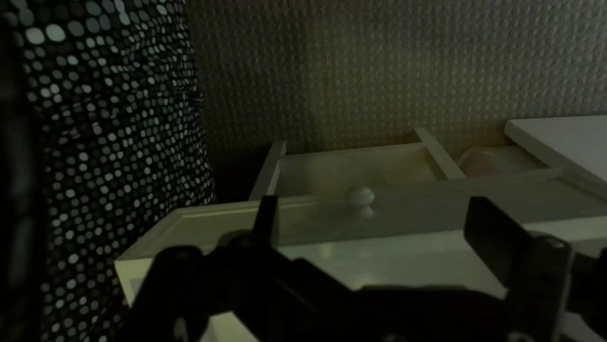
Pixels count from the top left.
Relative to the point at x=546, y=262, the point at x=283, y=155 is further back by 0.678 meters.
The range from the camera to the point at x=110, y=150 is 0.221 meters.
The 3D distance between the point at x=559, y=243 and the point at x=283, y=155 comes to 0.679 meters.
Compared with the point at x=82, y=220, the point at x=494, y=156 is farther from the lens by 0.514 meters.
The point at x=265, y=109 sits 0.802 meters from the camera.
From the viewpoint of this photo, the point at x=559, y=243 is 0.114 meters away.
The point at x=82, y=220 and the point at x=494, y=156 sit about 0.740 meters from each other.
